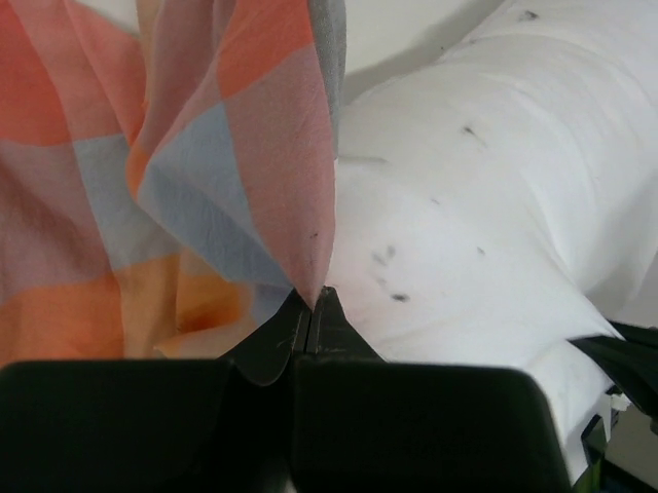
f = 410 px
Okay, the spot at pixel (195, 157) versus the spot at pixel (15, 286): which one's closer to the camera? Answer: spot at pixel (195, 157)
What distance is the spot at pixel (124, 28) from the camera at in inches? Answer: 10.5
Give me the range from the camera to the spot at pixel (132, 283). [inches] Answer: 11.9
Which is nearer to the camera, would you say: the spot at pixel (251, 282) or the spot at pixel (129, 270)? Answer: spot at pixel (251, 282)
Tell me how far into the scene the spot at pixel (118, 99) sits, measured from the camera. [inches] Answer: 10.3
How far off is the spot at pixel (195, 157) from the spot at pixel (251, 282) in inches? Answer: 2.1
